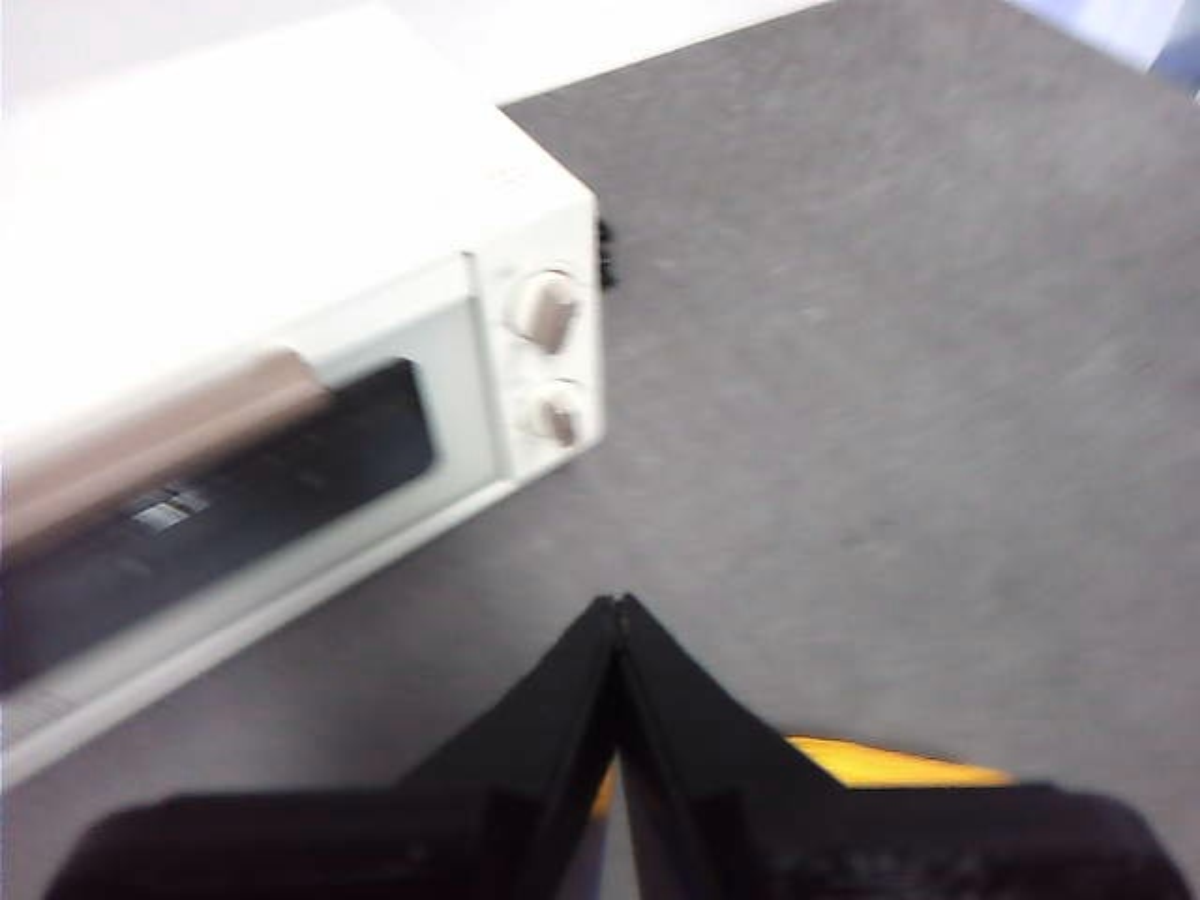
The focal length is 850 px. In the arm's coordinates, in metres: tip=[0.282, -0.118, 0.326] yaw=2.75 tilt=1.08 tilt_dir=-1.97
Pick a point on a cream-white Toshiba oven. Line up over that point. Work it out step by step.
Cream-white Toshiba oven: pixel (302, 291)
Spot straight below the gripper: below the image
Offset right in the image ≈ -0.121 m
Offset up in the image ≈ 0.211 m
Image right, in the arm's axes = (cos(yaw), sin(yaw)) = (cos(2.75), sin(2.75)) = (-0.924, 0.382)
Image up, in the arm's axes = (-sin(yaw), cos(yaw)) = (-0.382, -0.924)
Move = offset right × image right + offset up × image up = -0.121 × (-0.924, 0.382) + 0.211 × (-0.382, -0.924) = (0.031, -0.241) m
Goal = tip + move = (0.282, -0.118) + (0.031, -0.241) = (0.313, -0.359) m
Length of the move = √(0.031² + (-0.241)²) = 0.243 m
Lined up already (within 0.02 m)? 0.243 ≥ 0.02, so no
